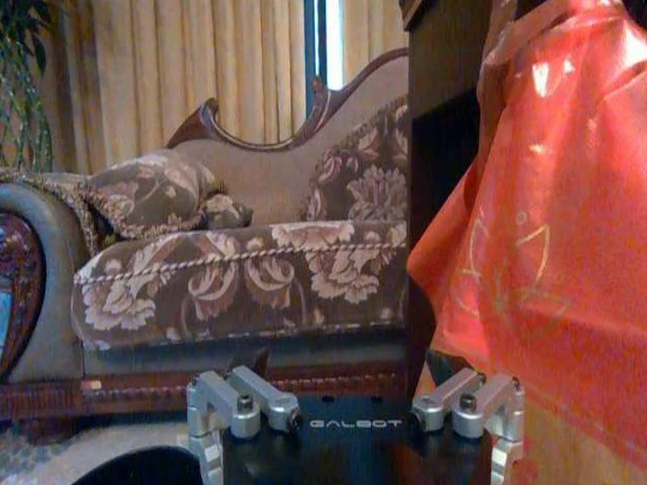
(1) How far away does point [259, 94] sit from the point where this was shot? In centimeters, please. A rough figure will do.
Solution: Roughly 233 centimeters
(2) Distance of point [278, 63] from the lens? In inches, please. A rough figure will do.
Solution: Roughly 90 inches
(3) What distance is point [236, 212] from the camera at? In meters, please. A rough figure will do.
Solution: Roughly 1.55 meters
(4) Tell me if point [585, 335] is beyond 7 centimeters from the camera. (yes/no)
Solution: Yes
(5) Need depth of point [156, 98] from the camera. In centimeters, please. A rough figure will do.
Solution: Roughly 232 centimeters
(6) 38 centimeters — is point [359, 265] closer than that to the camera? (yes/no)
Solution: No
